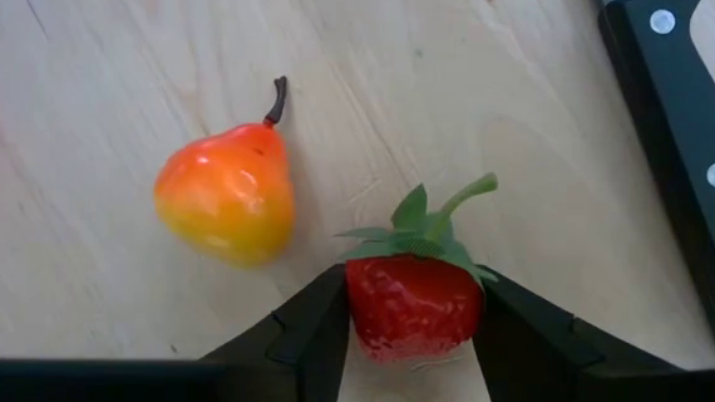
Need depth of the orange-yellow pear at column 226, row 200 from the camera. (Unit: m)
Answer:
0.088 meters, roughly.
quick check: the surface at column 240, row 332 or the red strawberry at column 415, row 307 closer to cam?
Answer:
It looks like the red strawberry at column 415, row 307 is nearer.
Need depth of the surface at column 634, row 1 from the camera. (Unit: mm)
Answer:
99 millimeters, roughly.
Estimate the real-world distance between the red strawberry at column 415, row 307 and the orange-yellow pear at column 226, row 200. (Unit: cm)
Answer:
Just about 4.6 centimeters.
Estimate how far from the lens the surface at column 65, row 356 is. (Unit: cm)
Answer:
About 11.7 centimeters from the camera.
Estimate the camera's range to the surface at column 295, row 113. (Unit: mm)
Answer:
The surface at column 295, row 113 sits about 114 millimeters away.
